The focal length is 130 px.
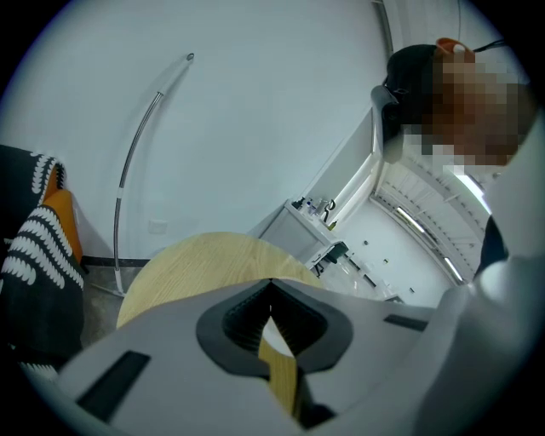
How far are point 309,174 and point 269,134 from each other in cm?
62.5

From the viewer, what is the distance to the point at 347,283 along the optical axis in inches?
123.27

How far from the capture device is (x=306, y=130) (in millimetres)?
890

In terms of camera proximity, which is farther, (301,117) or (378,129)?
(378,129)

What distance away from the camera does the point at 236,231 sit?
2.950 feet

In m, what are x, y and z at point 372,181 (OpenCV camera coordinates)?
(3.015, -1.076, 3.232)

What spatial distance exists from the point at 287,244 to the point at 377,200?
4.884 metres

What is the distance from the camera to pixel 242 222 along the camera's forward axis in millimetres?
893

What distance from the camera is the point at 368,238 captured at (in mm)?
4288

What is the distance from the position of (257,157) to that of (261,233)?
0.642 m

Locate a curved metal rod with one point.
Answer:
(130, 154)

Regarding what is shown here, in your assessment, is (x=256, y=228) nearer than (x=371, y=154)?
Yes

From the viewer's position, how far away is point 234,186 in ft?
2.393

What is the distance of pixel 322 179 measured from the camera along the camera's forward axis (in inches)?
57.16

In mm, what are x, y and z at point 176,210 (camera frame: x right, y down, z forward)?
(-480, -33, 558)

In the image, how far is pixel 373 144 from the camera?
5.847ft

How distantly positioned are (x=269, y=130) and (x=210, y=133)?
0.358 meters

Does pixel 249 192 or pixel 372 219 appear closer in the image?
pixel 249 192

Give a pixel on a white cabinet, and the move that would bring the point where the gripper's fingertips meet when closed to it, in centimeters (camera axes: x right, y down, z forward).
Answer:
[311,226], offset (29.9, 1.5, 88.1)
